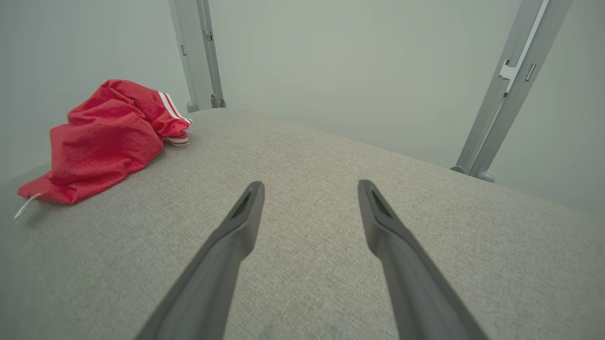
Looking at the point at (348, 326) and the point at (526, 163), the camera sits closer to the point at (348, 326).
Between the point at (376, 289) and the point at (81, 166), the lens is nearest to the point at (376, 289).
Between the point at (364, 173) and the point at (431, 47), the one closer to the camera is the point at (364, 173).
